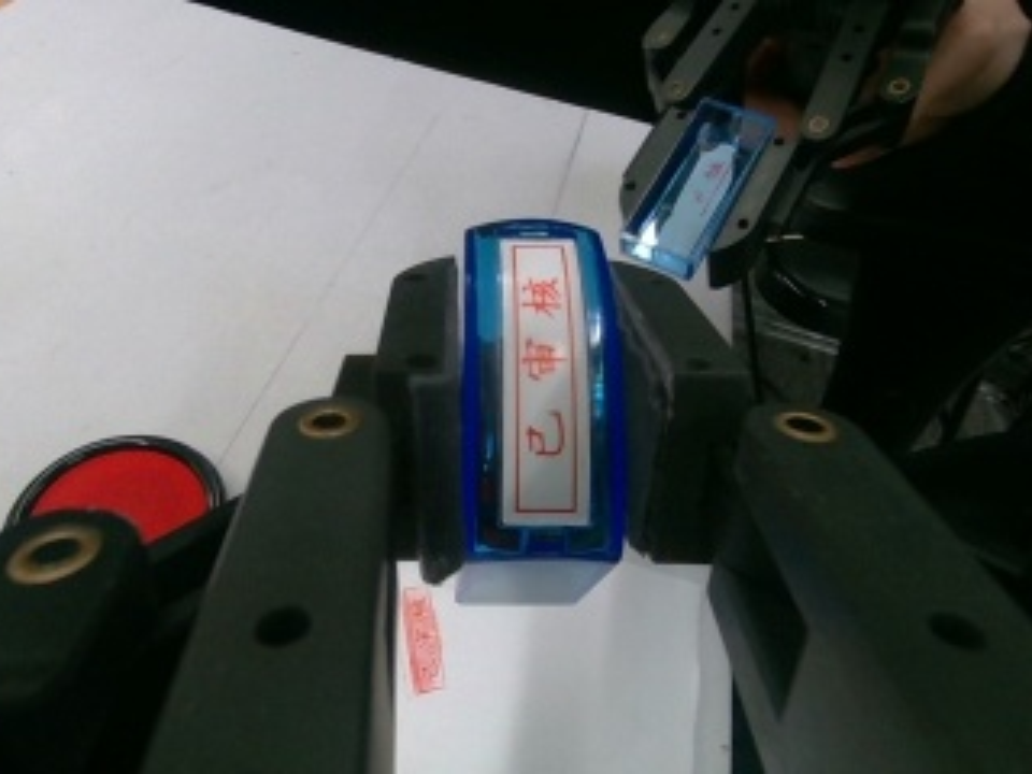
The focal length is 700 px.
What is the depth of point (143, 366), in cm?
28.9
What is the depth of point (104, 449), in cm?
24.7
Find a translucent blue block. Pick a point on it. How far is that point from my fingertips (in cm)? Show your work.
Where the fingertips would meet: pixel (511, 356), depth ≈ 10.8 cm
Translucent blue block: pixel (672, 230), depth ≈ 19.0 cm
Forward = object depth − fingertip depth = 19.0 − 10.8 = 8.2 cm
Right of the fingertips ≈ 4.7 cm
Down from the fingertips ≈ -3.8 cm
Total distance = √(forward² + right² + down²) = √(8.2² + 4.7² + (-3.8)²) = 10.2 cm
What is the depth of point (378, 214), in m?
0.380
